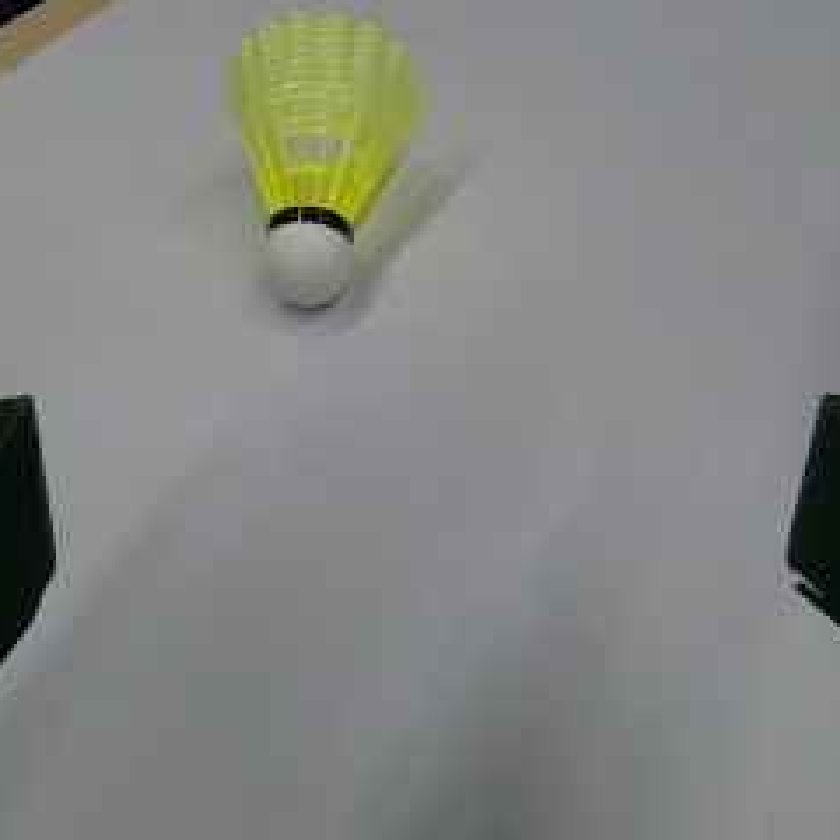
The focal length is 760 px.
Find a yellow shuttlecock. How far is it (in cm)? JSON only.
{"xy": [323, 78], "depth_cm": 22.7}
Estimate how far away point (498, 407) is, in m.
0.21
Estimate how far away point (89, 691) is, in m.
0.17
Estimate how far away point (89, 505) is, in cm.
19.7
